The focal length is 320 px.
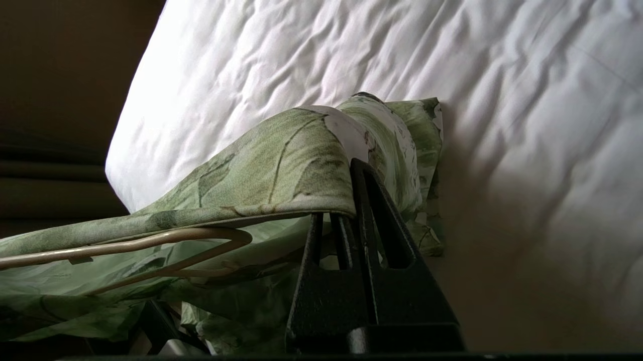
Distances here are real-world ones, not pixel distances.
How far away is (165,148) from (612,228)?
638 mm

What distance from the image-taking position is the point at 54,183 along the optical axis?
1173mm

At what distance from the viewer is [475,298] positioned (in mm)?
315

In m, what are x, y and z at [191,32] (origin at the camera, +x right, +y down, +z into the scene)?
(-0.238, -0.272, 0.585)

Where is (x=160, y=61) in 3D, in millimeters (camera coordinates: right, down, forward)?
(-315, -233, 625)

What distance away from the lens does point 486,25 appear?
13.27 inches

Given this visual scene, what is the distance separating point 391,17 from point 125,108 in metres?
0.574

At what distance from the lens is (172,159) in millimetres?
587

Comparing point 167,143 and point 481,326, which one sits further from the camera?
point 167,143

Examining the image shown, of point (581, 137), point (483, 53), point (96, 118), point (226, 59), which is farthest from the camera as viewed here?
point (96, 118)

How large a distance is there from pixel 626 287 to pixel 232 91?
52.7 cm

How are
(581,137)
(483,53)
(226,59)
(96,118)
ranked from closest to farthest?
1. (581,137)
2. (483,53)
3. (226,59)
4. (96,118)

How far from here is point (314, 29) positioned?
1.482ft

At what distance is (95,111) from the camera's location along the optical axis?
1267 mm

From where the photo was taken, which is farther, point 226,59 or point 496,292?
point 226,59

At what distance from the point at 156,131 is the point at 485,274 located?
0.594 metres

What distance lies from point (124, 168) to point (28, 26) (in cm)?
84.6

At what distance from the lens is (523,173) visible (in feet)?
1.005

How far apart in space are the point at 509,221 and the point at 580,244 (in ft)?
0.187

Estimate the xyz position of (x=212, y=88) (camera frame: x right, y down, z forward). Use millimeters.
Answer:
(-188, -159, 549)

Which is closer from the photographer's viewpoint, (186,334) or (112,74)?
(186,334)

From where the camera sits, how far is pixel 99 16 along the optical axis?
1198 millimetres

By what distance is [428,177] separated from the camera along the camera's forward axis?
1.080 feet
